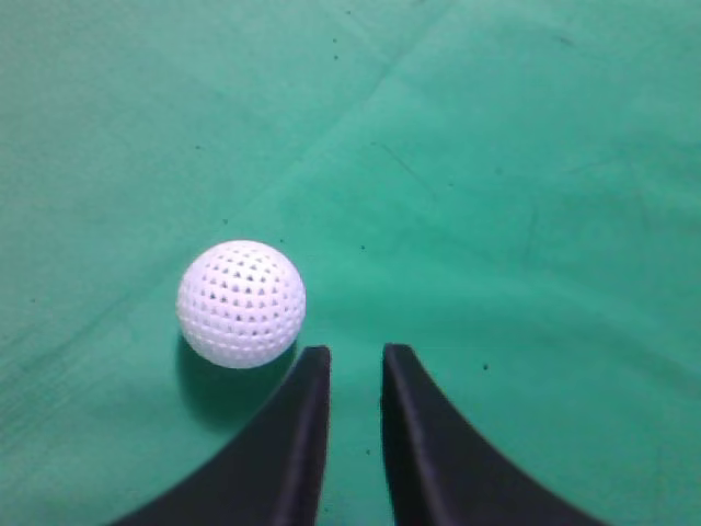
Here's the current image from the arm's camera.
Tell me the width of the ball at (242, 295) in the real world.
approximately 3.8 cm

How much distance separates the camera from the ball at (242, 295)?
approximately 15.4 cm

